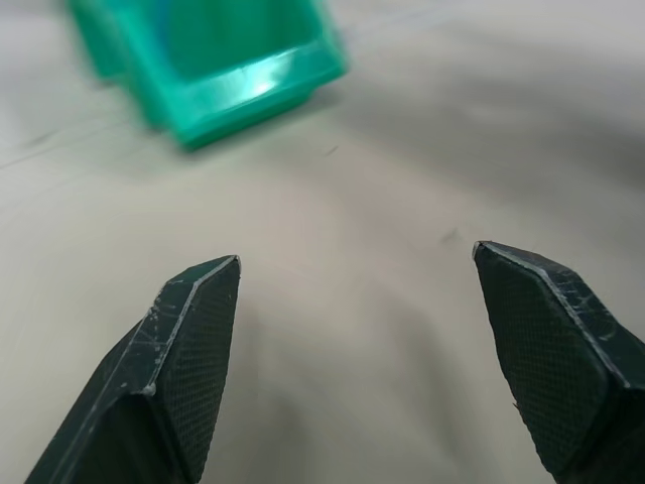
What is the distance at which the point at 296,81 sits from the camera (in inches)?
9.32

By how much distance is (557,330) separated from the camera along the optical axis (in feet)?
0.220

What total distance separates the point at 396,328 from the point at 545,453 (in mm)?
68

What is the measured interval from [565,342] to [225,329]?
2.61 inches

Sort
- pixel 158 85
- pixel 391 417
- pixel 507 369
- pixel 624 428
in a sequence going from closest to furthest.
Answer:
pixel 624 428 → pixel 507 369 → pixel 391 417 → pixel 158 85

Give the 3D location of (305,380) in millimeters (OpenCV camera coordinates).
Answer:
(-5, 42, 122)

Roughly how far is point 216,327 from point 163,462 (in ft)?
0.085

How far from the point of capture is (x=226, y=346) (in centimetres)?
8.9

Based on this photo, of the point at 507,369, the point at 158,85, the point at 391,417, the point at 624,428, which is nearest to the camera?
the point at 624,428

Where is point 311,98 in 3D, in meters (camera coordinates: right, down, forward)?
(-0.007, -0.098, 0.268)

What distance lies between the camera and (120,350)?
0.063 m

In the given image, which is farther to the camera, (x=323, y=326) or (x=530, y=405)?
(x=323, y=326)

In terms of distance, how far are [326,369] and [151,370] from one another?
2.94 inches

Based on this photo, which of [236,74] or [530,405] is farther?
[236,74]

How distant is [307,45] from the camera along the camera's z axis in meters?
0.240

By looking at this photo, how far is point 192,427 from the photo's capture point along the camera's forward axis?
2.66 inches

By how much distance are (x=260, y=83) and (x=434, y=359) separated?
0.179 metres

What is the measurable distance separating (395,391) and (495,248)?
2.17 inches

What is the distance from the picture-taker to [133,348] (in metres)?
0.063

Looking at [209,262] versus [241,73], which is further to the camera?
[241,73]

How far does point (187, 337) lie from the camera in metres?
0.067

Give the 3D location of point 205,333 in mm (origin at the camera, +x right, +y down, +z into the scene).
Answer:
(-22, 17, 75)

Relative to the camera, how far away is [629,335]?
6.2 cm
